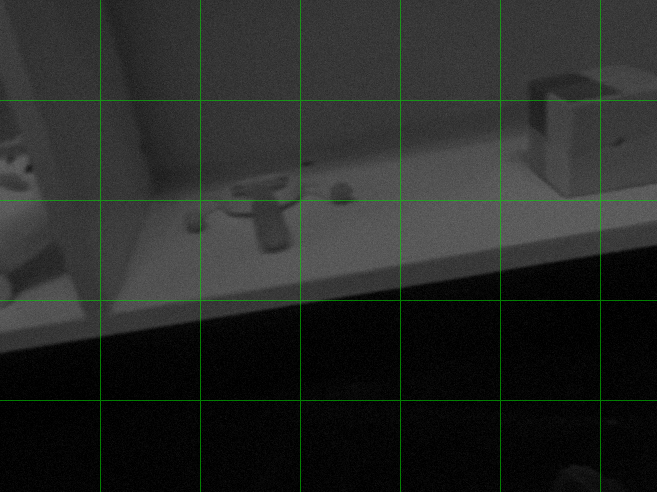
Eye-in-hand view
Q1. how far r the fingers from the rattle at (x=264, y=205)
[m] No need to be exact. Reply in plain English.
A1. roughly 0.28 metres

